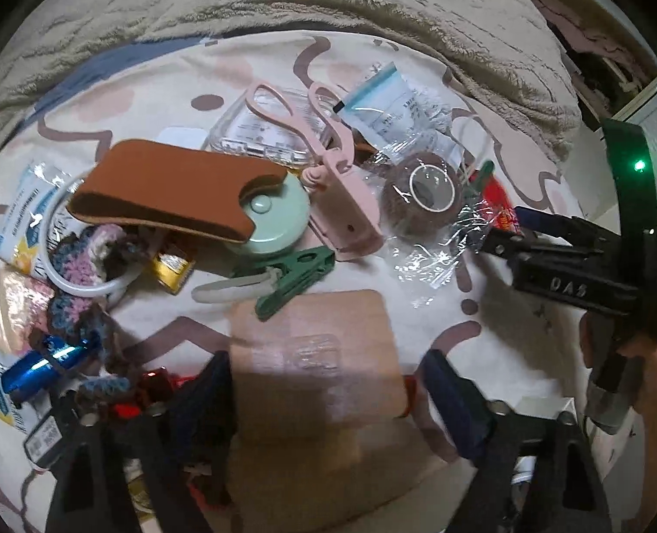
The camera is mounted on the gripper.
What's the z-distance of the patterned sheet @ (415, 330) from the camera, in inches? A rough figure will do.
6 in from the camera.
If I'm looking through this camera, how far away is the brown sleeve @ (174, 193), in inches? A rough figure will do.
Estimated at 4 in.
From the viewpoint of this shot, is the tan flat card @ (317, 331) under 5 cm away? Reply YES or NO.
NO.
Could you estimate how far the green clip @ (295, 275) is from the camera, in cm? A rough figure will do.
Estimated at 12 cm.
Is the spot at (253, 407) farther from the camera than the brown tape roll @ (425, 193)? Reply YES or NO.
NO.
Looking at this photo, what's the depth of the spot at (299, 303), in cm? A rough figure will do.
It's roughly 12 cm from the lens.
